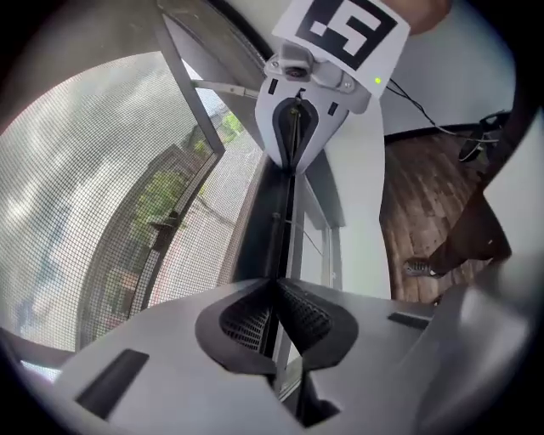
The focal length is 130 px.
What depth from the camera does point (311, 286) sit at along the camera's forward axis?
0.080 m

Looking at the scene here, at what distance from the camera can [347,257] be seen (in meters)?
0.852

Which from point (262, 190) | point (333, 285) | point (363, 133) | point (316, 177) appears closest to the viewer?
point (262, 190)

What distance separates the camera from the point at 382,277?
0.617 meters

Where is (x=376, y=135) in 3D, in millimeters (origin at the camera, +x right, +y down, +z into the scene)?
(395, -303, 348)

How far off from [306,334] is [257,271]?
63mm

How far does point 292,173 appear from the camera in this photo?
153 mm

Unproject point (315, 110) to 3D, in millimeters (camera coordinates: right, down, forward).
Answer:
(43, -101, 98)

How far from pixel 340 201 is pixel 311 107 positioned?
75.3 cm

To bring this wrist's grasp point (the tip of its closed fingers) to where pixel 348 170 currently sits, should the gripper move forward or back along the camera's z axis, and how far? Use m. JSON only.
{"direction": "forward", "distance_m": 0.423}

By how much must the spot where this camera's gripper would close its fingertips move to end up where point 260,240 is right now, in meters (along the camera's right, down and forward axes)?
(-0.017, -0.031, 0.008)

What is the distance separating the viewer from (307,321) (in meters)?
0.070

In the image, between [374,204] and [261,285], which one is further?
[374,204]

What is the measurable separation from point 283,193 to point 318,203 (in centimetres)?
75.1

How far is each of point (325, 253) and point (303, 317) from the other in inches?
38.79

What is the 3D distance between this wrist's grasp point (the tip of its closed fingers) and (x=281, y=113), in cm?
16.2

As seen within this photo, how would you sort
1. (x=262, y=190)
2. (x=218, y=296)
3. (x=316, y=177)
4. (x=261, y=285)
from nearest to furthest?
(x=218, y=296) → (x=261, y=285) → (x=262, y=190) → (x=316, y=177)

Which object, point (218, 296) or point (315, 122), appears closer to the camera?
point (218, 296)

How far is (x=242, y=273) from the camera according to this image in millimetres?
102

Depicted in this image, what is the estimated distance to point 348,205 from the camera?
0.741m

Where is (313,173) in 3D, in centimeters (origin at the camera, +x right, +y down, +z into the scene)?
(21.8, -22.2, 62.4)

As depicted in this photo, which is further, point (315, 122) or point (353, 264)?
point (353, 264)

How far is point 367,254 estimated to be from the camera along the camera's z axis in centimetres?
75.3

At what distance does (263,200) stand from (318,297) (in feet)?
0.320

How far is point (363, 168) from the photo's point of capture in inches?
19.42

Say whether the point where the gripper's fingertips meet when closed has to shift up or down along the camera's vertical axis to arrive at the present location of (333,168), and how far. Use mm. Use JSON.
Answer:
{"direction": "up", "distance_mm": 283}

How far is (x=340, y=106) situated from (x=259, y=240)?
0.147 metres
